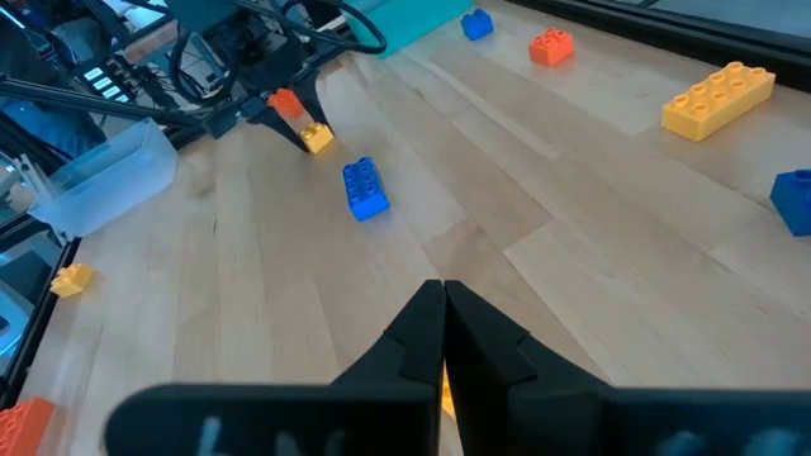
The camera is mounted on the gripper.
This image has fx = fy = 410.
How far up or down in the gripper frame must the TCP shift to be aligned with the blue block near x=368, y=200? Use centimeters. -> down 5.6 centimeters
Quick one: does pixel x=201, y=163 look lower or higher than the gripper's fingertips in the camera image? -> higher
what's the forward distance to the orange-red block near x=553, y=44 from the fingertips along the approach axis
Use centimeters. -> 36.7 centimeters
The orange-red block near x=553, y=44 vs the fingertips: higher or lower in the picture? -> higher
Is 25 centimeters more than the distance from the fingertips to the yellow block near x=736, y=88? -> no
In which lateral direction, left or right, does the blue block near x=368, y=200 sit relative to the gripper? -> left
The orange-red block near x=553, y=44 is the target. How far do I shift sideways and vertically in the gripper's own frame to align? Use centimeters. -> right 14.2 centimeters, then up 8.1 centimeters
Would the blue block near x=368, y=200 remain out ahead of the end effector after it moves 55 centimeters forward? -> no
